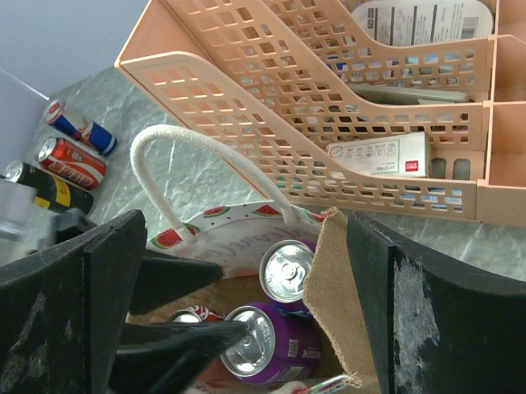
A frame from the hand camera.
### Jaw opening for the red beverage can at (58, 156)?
about 0.057 metres

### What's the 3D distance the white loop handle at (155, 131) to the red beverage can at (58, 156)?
about 0.452 metres

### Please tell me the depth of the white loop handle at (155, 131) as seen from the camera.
about 0.245 metres

